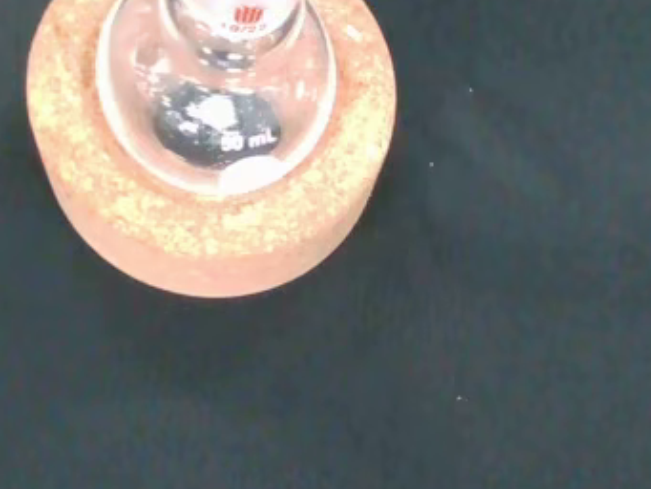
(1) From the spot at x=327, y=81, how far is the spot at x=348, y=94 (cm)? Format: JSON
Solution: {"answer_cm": 0.7}
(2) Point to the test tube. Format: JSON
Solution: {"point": null}
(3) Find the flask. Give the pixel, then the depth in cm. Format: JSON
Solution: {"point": [224, 69], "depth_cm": 22.7}
